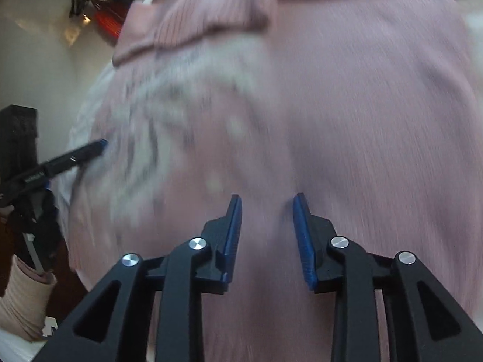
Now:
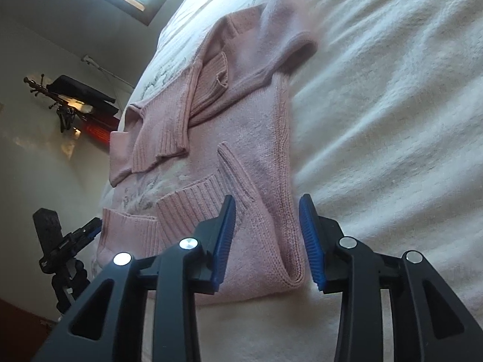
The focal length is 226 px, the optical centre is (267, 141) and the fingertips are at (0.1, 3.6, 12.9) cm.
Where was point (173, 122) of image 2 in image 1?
out of view
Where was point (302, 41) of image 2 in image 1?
out of view
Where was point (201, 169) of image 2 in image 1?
[294, 53]
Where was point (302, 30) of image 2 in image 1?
out of view
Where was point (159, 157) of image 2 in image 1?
[211, 27]
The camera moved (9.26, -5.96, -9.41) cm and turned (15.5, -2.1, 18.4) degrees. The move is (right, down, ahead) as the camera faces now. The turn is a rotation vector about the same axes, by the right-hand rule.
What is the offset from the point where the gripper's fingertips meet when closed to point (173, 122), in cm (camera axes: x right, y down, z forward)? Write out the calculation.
Same point in image 1: out of view, so can't triangulate
Depth by eye ≈ 31.4 cm
Right of the camera ≈ -14.0 cm
Down from the camera ≈ -2.8 cm
From the fingertips = (right, down, depth) - fingertips = (-14.0, -2.8, 31.4) - (0.1, 3.6, 12.9) = (-14.1, -6.4, 18.5) cm
Is that point where the fingertips would close? no
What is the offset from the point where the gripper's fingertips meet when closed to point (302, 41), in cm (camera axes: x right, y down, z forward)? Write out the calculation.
Same point in image 1: out of view, so can't triangulate
Depth by eye ≈ 22.2 cm
Right of the camera ≈ 3.6 cm
Down from the camera ≈ -10.6 cm
From the fingertips = (right, down, depth) - fingertips = (3.6, -10.6, 22.2) - (0.1, 3.6, 12.9) = (3.5, -14.2, 9.3) cm
Is that point where the fingertips would close? no
